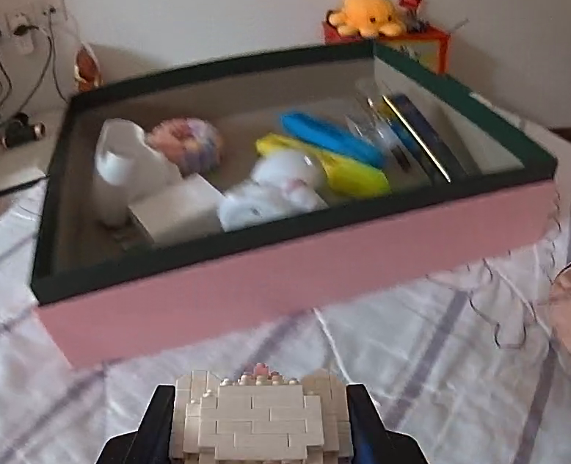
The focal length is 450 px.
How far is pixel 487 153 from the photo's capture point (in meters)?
0.277

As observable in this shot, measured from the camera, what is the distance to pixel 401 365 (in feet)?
0.631

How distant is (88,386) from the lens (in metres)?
0.187

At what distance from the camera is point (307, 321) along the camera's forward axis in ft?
0.703

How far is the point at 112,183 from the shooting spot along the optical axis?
245 mm

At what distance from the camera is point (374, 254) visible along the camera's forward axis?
0.210m

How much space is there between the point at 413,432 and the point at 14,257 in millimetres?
258

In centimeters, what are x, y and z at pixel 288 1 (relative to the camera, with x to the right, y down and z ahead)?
(1.6, -66.9, 119.4)

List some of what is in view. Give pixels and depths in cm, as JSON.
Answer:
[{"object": "white plush", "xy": [275, 191], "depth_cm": 21.1}, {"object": "white cup", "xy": [119, 166], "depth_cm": 24.2}]

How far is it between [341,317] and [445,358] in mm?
54

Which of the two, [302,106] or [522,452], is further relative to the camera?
[302,106]

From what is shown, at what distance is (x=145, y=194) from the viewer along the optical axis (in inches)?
10.10

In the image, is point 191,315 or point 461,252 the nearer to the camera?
point 191,315

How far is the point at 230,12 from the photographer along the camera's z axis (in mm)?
1167

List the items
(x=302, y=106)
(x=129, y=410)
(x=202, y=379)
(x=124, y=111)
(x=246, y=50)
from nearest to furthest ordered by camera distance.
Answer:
(x=202, y=379)
(x=129, y=410)
(x=124, y=111)
(x=302, y=106)
(x=246, y=50)

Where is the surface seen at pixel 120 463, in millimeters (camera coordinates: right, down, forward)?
(-33, 46, 78)

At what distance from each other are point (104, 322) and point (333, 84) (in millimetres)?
302

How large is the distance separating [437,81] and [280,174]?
168mm
